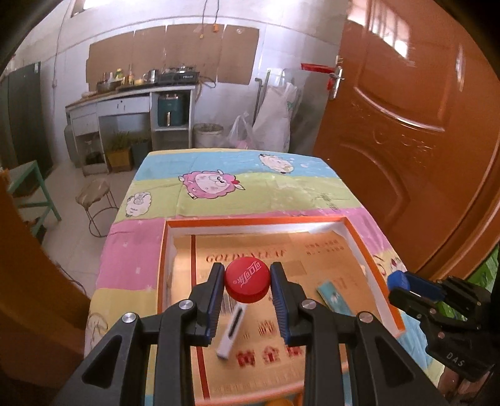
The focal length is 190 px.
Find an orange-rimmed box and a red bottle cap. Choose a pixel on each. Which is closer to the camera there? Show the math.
Orange-rimmed box: pixel (316, 250), depth ≈ 28.5 cm
Red bottle cap: pixel (247, 278), depth ≈ 11.3 cm
Compare the depths: 11.3 < 28.5
Answer: red bottle cap
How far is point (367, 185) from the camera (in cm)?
65.6
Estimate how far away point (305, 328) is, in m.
0.068
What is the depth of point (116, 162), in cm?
138.5
